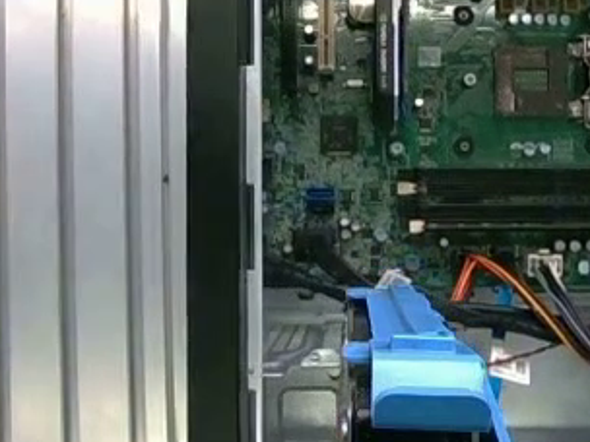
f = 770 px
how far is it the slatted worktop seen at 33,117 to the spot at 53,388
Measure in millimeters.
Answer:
Approximately 161 mm.
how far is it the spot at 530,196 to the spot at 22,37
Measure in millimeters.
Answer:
Approximately 313 mm.
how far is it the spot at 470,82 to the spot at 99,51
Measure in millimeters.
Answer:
Approximately 220 mm.
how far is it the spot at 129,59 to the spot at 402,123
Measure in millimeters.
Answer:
Approximately 170 mm.
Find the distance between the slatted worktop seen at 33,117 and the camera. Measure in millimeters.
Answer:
Approximately 470 mm.
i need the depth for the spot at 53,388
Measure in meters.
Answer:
Maybe 0.469 m.
